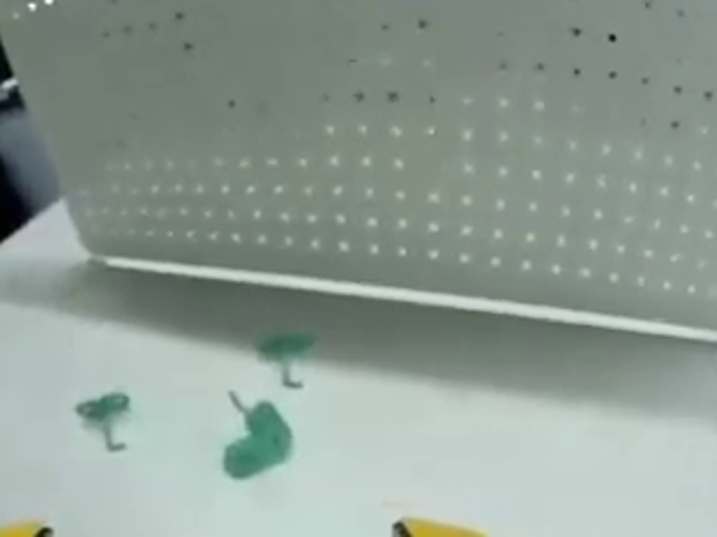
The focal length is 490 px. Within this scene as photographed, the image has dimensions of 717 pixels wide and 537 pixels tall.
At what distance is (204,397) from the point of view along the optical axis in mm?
350

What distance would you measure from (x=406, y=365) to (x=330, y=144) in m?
0.176

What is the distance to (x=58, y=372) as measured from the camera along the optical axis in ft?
1.226

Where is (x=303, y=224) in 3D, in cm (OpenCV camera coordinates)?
(-4.6, -3.7, 41.5)

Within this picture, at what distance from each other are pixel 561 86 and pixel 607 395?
217 mm

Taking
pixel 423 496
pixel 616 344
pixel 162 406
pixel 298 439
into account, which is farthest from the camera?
pixel 616 344

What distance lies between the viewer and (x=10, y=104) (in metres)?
2.060

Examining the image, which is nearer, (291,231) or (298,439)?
(298,439)

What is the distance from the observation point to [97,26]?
33.5 cm

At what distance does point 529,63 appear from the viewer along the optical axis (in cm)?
29.0

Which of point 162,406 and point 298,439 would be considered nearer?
point 298,439

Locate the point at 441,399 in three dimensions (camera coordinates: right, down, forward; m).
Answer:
(0.062, 0.091, 0.340)

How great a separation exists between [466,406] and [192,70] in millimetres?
326

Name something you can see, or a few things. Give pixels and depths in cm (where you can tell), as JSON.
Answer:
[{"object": "white table", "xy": [630, 492]}, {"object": "tall white perforated mounting plate", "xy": [443, 74], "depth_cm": 31.1}, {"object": "largest", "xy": [261, 441], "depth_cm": 31.0}]

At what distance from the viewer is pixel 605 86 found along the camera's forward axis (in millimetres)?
283

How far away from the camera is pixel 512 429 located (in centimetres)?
31.4

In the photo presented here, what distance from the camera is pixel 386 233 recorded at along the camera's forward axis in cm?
39.9

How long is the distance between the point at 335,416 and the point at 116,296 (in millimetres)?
280
